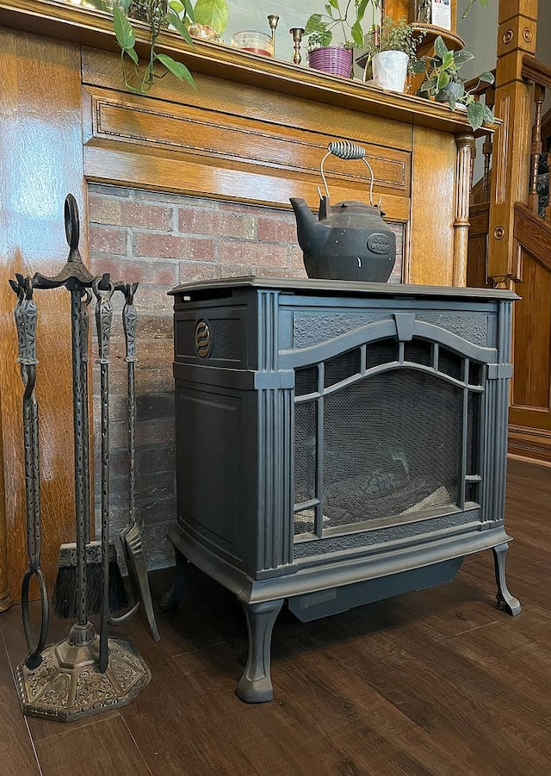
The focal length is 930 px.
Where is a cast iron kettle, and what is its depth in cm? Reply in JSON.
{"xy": [345, 232], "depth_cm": 163.5}
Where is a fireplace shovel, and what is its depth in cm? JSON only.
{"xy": [133, 526], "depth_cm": 158.7}
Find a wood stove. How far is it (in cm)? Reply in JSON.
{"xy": [337, 442], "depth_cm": 160.6}
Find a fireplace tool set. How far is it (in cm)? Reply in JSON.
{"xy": [83, 651], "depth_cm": 149.9}
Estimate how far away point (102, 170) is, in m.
1.817
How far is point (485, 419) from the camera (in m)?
1.738
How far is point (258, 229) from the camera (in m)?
2.043
